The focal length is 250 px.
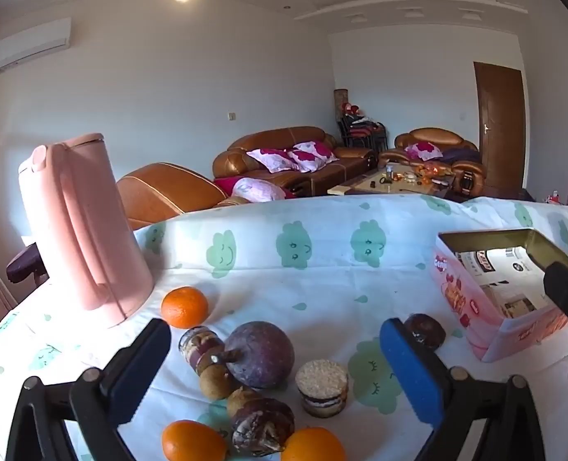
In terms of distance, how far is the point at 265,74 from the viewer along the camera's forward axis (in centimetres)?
291.9

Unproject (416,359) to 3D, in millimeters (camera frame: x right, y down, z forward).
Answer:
(44, 41, 67)

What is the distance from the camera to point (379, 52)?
342.3 cm

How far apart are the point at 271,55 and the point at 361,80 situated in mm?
1857

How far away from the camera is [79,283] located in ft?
0.526

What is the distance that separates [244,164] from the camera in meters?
2.452

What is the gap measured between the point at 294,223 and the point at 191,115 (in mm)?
2501

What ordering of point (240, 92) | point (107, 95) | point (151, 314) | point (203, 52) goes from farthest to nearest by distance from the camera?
point (240, 92)
point (203, 52)
point (107, 95)
point (151, 314)

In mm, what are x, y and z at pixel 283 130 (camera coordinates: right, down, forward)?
(0, -1287, 3075)

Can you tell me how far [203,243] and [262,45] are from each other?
11.634ft

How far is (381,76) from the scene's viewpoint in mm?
3624

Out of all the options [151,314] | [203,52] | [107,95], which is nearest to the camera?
[151,314]

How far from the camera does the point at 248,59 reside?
8.711 feet

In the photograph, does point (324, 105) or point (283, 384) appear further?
point (324, 105)

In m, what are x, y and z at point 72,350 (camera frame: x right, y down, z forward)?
(-0.238, 0.131, 0.184)

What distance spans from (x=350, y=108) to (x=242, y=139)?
88.29 inches

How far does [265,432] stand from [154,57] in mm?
2783

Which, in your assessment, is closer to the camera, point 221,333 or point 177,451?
point 177,451

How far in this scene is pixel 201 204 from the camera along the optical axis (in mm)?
1104

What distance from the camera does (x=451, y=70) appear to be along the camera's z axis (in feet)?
9.262

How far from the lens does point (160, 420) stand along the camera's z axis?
0.129m

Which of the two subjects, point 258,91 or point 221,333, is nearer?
point 221,333

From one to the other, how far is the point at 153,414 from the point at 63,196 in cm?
18.8
